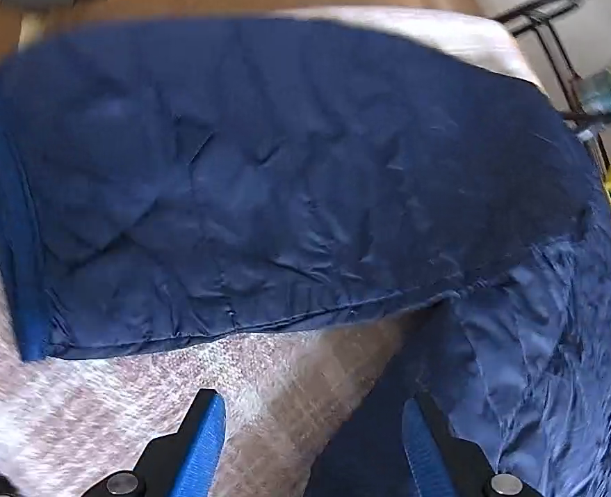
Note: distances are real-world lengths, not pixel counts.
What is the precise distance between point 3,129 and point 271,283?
0.116 m

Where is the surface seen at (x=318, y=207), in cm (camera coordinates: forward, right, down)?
(18.5, 0.5, -1.8)

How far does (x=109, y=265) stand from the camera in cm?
12.9

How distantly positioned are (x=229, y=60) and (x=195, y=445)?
0.162 m

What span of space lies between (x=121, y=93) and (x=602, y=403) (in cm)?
44.4

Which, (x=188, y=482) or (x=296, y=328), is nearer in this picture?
(x=188, y=482)

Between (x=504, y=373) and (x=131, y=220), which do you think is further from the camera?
(x=504, y=373)

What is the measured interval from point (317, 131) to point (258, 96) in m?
0.033

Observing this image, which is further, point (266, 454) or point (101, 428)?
point (266, 454)

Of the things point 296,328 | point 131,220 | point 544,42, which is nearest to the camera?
point 131,220

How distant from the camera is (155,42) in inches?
6.35

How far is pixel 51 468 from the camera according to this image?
0.330 feet

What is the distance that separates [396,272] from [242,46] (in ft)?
0.425

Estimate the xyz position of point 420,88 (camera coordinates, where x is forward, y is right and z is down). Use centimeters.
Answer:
(25.9, 7.4, -10.6)

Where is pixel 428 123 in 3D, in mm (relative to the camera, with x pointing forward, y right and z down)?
(250, 76, -79)

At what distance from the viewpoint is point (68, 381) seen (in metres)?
0.113

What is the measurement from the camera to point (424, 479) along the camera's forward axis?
0.275 feet

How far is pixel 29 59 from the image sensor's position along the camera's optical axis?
0.128 metres

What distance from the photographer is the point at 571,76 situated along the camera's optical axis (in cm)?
86.2

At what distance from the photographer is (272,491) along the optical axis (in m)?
0.140

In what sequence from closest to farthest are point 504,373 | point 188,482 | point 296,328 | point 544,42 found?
1. point 188,482
2. point 296,328
3. point 504,373
4. point 544,42

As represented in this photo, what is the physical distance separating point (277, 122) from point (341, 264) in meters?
0.069

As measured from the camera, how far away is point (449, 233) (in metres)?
0.219
